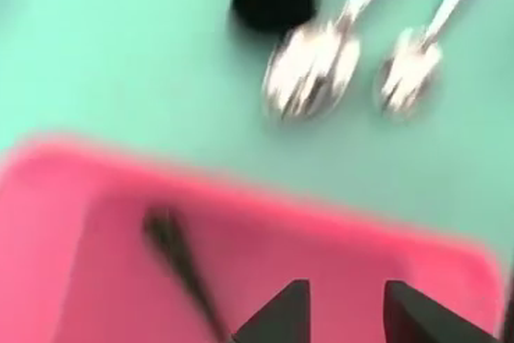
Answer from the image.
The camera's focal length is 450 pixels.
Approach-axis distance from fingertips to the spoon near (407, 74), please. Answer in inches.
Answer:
Roughly 5.9 in ahead of the tips.
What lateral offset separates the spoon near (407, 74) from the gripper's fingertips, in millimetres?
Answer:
For the spoon near (407, 74): 41 mm right.
